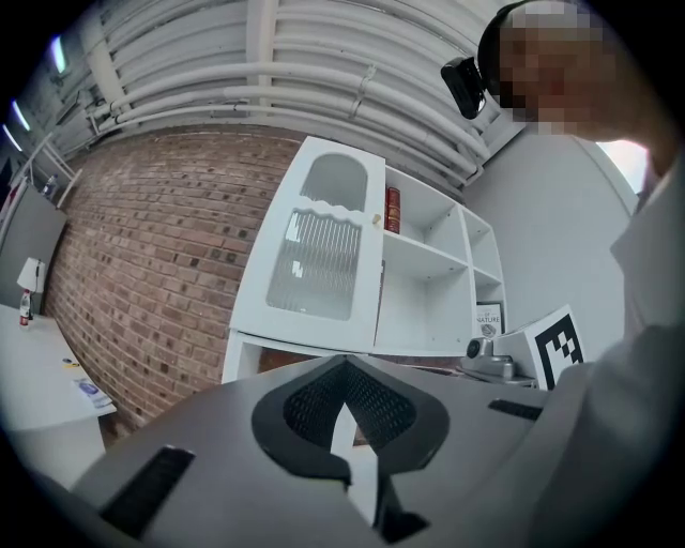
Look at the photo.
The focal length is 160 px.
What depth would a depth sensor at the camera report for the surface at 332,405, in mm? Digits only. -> 88
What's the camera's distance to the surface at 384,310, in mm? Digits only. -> 633
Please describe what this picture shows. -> The picture shows a wide-angle view from a gripper of a room with a white cabinet and shelving unit, a brick wall, overhead pipes, and a person at the right whose face is pixelated.
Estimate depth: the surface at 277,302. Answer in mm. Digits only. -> 315
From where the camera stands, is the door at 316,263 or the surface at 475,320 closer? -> door at 316,263
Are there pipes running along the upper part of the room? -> Yes, pipes run along the upper part of the room.
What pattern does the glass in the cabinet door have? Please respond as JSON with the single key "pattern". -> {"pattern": "vertical ribbing"}
